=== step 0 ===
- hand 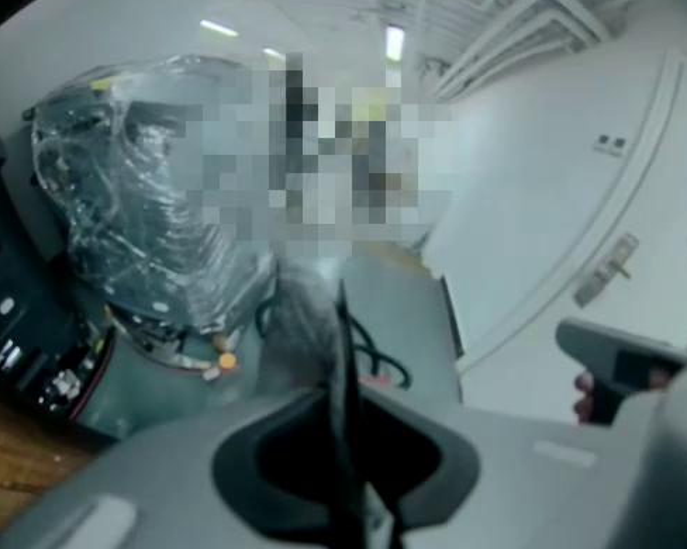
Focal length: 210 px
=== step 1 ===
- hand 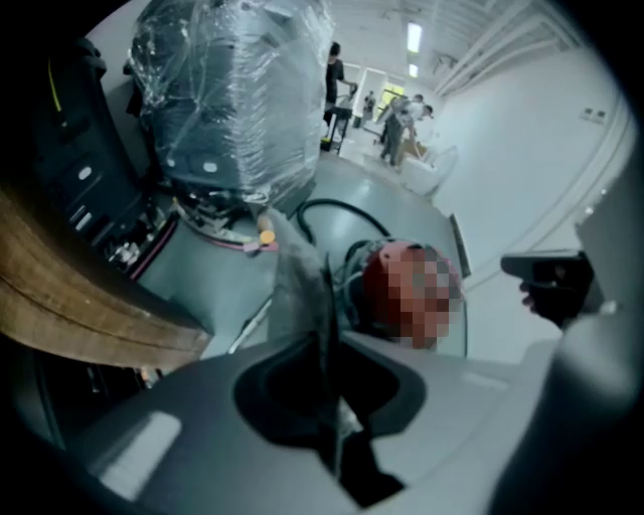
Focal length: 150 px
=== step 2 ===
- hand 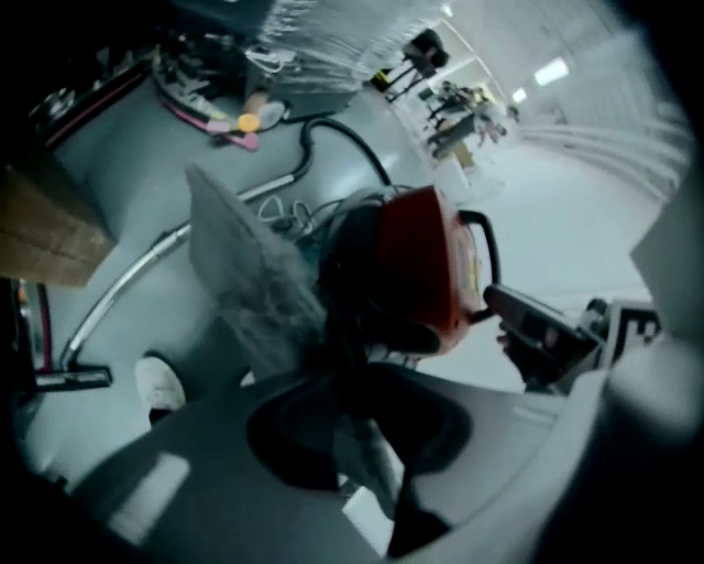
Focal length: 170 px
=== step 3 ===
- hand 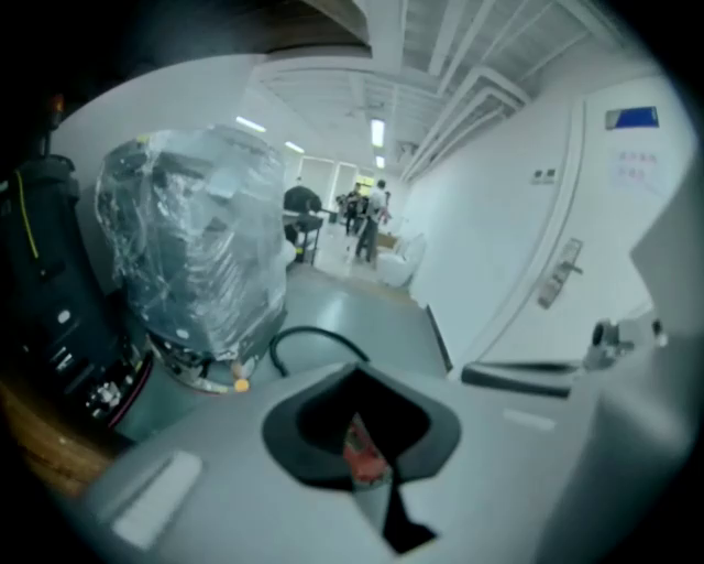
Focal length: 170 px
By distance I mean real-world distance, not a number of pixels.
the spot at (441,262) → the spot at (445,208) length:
0.88 m
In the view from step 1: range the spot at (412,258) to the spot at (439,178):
2.64 m
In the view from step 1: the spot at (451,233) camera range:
1.23 m
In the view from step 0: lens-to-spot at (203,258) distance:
0.50 m
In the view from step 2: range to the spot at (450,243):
0.12 m
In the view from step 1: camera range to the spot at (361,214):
1.02 m
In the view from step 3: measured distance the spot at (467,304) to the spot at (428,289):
0.85 m
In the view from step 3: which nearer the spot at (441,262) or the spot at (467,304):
the spot at (467,304)
